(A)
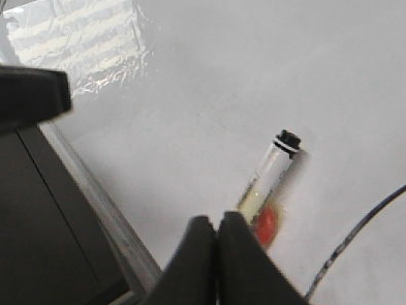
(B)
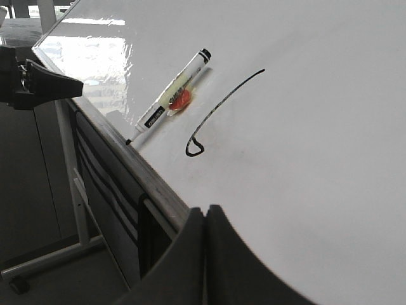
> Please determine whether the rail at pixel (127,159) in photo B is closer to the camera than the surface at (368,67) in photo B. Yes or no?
No.
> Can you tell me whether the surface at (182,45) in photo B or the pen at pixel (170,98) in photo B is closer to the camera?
Closer: the pen at pixel (170,98) in photo B
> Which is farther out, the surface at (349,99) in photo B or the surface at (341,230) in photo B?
My answer is the surface at (349,99) in photo B.
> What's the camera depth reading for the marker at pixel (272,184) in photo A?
I'd say 318 millimeters.
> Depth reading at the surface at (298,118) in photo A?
The surface at (298,118) in photo A sits about 315 millimeters away.
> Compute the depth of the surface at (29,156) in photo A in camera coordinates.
1023 millimeters from the camera.
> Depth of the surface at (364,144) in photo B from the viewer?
Roughly 229 millimeters.
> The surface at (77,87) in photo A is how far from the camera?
I'd estimate 559 millimeters.
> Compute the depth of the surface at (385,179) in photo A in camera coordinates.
It's roughly 265 millimeters from the lens.
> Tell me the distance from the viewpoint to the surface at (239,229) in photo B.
It's 246 millimeters away.
